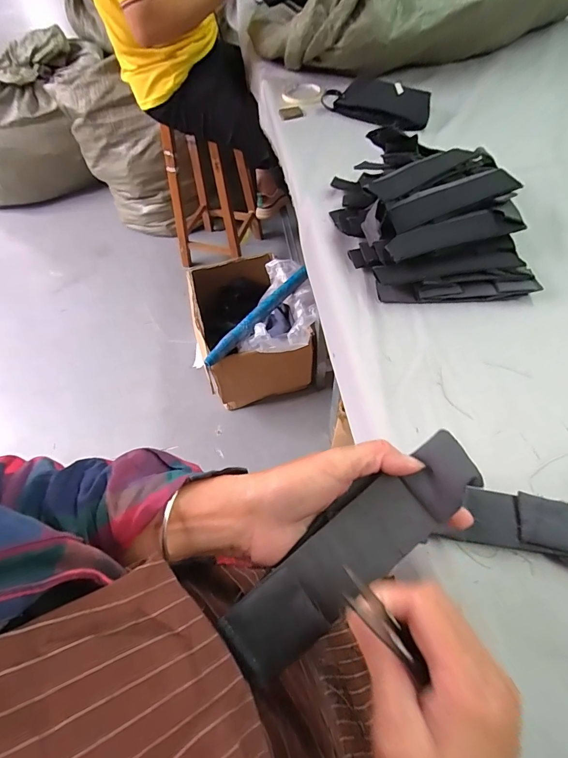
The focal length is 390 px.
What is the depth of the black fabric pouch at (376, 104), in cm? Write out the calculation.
Opposite edges: (325, 91), (429, 116)
Physical size ≈ 21.8 cm
Size in the image = √((429 - 325)² + (116 - 91)²) = 107 px
Depth = focal length × physical size / size in the image = 390 × 21.8 / 107 = 79.5 cm
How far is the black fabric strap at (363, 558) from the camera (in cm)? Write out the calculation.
Opposite edges: (233, 657), (460, 445)
Physical size ≈ 19.2 cm
Size in the image = √((460 - 233)² + (657 - 445)²) = 311 px
Depth = focal length × physical size / size in the image = 390 × 19.2 / 311 = 24.1 cm
